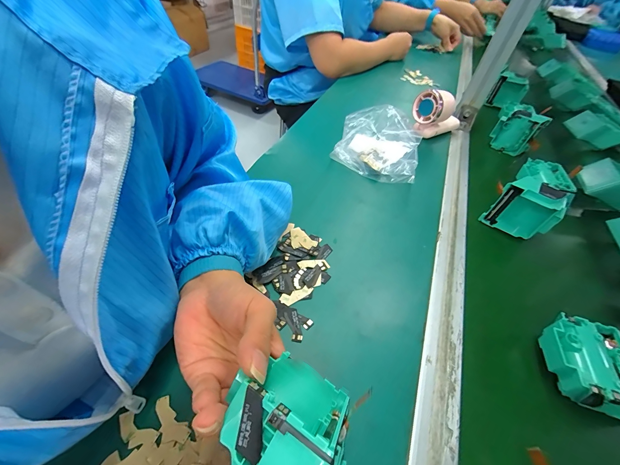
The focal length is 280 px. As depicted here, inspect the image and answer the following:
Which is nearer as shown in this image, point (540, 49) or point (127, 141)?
point (127, 141)

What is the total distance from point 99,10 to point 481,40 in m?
1.36

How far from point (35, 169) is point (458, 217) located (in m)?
0.45

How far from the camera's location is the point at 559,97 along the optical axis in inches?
30.08

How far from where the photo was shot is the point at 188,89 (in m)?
0.24

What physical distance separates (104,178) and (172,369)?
0.18 meters

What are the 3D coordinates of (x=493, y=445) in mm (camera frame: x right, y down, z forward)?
(186, 215, 278)

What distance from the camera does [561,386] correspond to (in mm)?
257

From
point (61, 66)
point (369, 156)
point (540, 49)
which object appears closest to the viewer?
point (61, 66)

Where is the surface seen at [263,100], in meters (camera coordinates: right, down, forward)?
(-0.314, -0.894, 1.872)

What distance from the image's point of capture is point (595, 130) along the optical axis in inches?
23.83

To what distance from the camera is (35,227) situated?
129mm

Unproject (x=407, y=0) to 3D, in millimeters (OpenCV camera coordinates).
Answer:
(368, -876, 1049)

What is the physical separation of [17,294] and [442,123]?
2.079 feet

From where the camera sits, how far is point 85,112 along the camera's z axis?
13.6 cm

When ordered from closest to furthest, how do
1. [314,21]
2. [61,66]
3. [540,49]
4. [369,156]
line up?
[61,66] → [369,156] → [314,21] → [540,49]

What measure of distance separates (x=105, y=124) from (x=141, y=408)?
21.2cm

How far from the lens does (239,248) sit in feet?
0.89

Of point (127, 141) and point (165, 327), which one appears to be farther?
point (165, 327)

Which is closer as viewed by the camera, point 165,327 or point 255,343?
point 255,343

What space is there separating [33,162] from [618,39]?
80.94 inches

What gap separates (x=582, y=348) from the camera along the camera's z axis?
0.859ft

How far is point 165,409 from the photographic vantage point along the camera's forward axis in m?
0.22
